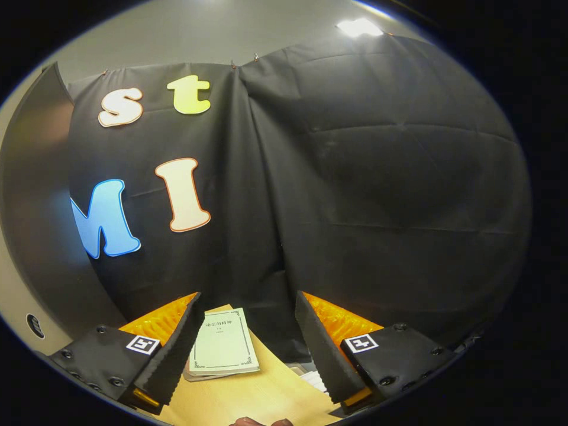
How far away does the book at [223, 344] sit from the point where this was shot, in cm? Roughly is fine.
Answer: Roughly 36 cm.
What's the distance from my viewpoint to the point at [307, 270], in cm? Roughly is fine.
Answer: It's about 71 cm away.
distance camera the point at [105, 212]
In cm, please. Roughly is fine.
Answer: Estimated at 42 cm.
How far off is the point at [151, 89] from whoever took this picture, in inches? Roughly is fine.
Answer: 20 in, roughly.
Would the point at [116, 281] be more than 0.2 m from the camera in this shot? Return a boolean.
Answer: true
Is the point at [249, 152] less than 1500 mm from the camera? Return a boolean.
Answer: true
